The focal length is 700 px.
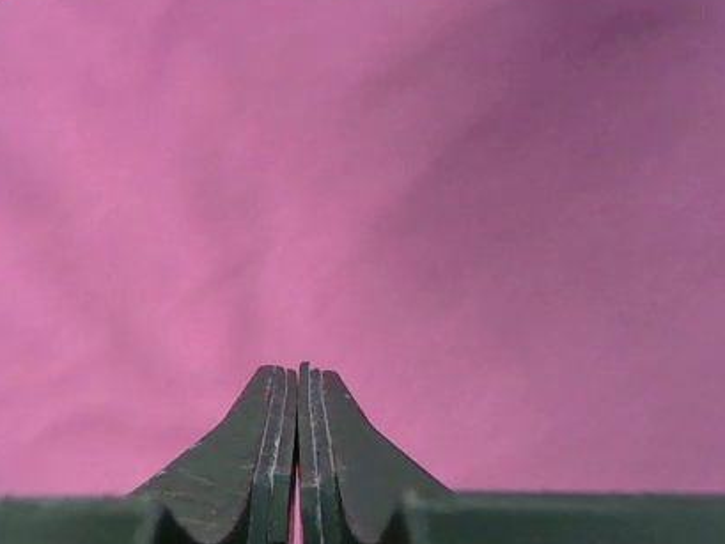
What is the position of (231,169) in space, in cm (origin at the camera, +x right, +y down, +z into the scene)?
(-3.7, -2.8, 19.4)

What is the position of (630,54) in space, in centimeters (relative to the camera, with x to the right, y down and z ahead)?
(6.7, -5.5, 18.2)

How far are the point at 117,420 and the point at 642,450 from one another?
163mm

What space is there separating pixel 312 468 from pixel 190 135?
0.13 metres

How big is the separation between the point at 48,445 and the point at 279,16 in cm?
15.6

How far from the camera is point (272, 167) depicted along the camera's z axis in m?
0.19

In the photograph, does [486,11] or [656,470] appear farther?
[656,470]

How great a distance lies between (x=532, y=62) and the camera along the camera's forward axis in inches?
7.22

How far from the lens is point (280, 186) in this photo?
19.5cm

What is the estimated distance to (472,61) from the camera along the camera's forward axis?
0.603 feet

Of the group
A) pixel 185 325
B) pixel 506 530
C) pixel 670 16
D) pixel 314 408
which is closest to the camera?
pixel 506 530

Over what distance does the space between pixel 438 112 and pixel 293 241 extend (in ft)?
0.18

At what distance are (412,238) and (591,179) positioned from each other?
0.163 feet

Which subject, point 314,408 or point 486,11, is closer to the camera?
point 314,408

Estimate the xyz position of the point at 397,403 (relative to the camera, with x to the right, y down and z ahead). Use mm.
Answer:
(10, 40, 213)

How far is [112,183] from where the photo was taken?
19.5 centimetres

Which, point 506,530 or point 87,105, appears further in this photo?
point 87,105

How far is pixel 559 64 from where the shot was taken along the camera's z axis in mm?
183

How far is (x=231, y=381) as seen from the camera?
0.700 ft

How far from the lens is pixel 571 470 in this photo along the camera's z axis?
0.22 meters

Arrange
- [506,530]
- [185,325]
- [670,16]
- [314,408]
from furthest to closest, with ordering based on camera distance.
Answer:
[185,325] > [670,16] > [314,408] > [506,530]

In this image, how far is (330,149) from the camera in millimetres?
192

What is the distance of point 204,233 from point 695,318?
140 millimetres
